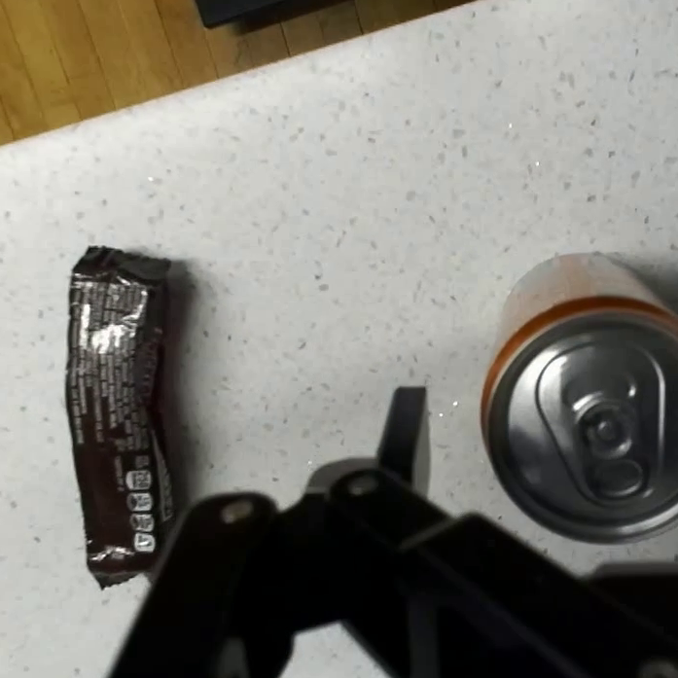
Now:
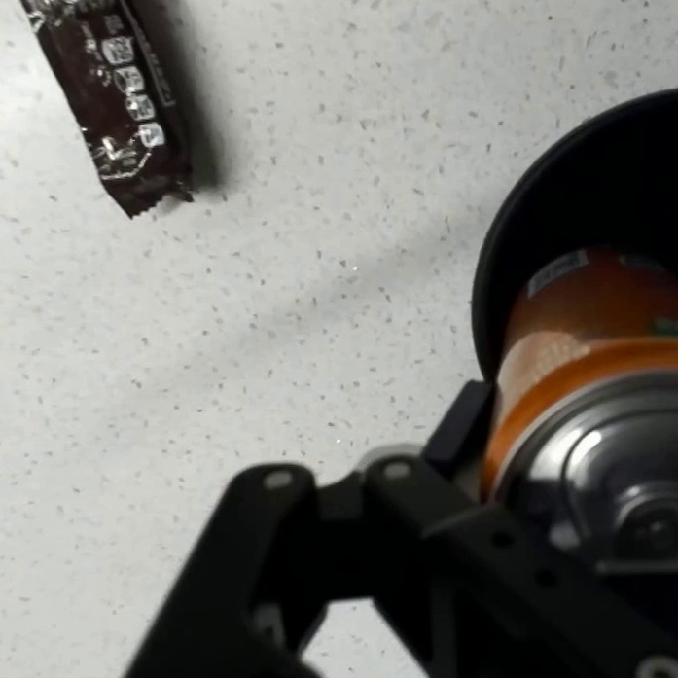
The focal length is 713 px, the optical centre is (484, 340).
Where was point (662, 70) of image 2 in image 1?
hidden
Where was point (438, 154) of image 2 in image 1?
hidden
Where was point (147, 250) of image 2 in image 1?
[108, 598]
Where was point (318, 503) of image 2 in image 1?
on the gripper
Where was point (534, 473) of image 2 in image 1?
moved
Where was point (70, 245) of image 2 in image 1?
[40, 578]
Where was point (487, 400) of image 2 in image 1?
moved
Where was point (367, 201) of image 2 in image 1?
hidden
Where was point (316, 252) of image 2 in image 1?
hidden
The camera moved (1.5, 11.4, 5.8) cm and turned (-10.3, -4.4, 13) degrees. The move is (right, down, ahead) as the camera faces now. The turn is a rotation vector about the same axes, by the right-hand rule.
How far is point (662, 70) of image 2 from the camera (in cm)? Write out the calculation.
In image 1: hidden, so can't triangulate
Estimated depth ~ 22.7 cm
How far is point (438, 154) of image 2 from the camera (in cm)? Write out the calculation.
In image 1: hidden, so can't triangulate
Estimated depth ~ 24.2 cm
